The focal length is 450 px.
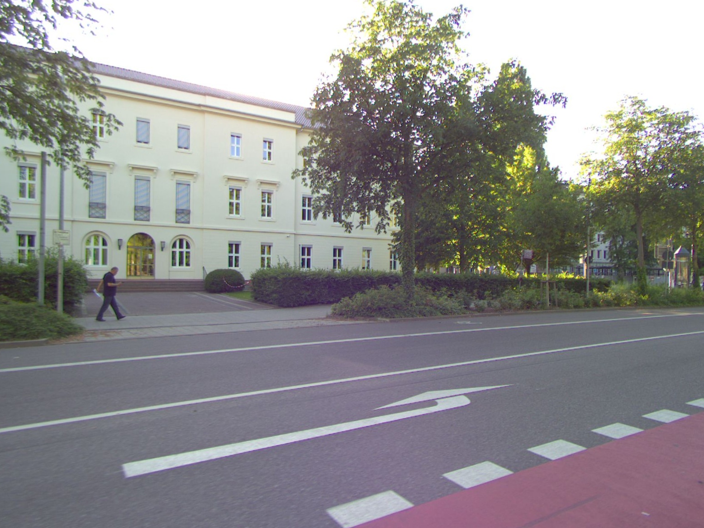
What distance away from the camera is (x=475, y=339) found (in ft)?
33.4

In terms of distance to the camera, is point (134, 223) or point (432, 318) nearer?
point (432, 318)

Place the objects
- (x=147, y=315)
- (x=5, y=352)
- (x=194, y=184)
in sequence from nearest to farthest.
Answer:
1. (x=5, y=352)
2. (x=147, y=315)
3. (x=194, y=184)

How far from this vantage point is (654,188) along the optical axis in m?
24.0

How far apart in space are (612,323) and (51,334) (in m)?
15.2

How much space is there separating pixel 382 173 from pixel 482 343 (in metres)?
8.30

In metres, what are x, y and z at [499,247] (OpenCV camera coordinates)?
(9.46, -1.03, 29.42)

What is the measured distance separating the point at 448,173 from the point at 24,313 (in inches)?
571

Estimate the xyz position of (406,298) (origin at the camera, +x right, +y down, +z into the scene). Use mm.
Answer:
(1980, 1227, 16478)

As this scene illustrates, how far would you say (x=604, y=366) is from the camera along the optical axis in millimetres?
7412

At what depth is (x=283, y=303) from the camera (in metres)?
20.1

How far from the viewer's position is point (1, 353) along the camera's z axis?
774 cm

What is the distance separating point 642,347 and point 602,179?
1890 cm

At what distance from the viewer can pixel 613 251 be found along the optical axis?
253 ft

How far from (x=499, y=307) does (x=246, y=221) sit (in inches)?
849

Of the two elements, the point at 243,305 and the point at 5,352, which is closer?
the point at 5,352

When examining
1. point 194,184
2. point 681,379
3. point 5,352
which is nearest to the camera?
point 681,379

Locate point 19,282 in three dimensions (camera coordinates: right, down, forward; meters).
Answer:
(-10.89, 0.57, 13.88)

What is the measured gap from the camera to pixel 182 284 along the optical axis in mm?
28876

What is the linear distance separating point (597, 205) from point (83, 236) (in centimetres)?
3214

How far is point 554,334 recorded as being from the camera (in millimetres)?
11096

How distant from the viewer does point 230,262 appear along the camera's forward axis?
111 ft

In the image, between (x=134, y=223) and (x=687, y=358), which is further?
(x=134, y=223)
